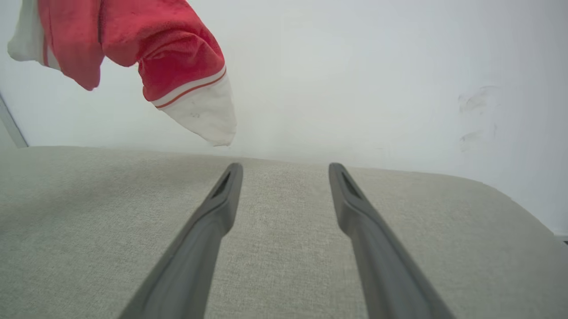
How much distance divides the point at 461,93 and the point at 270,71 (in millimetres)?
449

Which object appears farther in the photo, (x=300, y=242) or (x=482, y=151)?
(x=482, y=151)

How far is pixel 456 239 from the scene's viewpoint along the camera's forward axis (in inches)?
9.99

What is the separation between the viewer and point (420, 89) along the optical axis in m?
0.491

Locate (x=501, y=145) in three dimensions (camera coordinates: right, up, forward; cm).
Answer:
(56.3, 3.2, 52.9)

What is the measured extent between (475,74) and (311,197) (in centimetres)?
48.4

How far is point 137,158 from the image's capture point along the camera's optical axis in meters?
0.426

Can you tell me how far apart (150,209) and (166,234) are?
5.6cm

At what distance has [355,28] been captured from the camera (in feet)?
1.478

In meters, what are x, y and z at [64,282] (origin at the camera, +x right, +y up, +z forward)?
(-0.206, -0.118, 0.189)

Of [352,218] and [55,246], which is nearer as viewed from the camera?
[352,218]

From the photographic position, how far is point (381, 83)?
494mm

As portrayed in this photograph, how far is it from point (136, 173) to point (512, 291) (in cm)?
51.5

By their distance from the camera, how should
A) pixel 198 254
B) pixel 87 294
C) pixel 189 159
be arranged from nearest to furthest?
pixel 198 254
pixel 87 294
pixel 189 159

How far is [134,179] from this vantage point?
0.346 meters

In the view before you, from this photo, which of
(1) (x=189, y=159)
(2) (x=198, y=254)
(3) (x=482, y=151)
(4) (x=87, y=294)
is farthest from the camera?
(3) (x=482, y=151)

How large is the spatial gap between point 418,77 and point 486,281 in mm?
425

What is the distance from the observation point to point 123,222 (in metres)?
0.258

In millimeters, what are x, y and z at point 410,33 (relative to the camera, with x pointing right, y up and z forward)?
(269, 262, 443)

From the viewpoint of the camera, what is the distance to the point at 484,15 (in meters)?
0.412

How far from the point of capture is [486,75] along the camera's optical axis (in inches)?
18.18

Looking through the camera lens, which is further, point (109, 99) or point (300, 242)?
point (109, 99)

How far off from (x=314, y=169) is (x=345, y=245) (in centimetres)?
18.1
